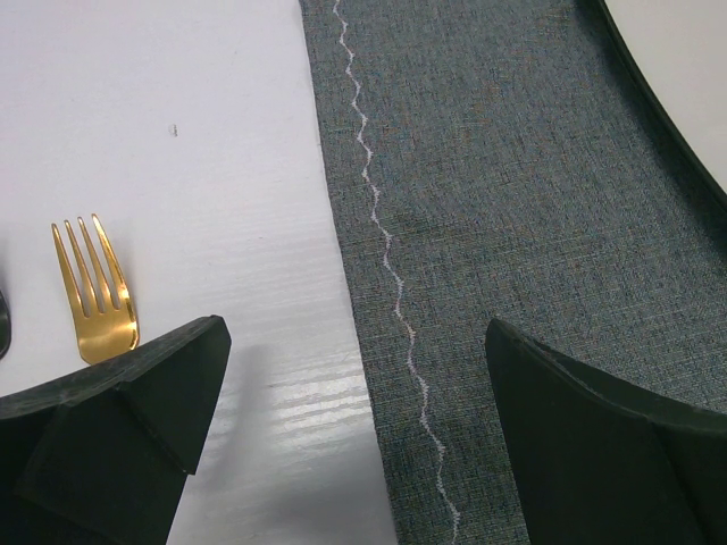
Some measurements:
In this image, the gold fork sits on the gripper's left.
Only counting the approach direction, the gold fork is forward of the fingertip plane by 1.1 cm.
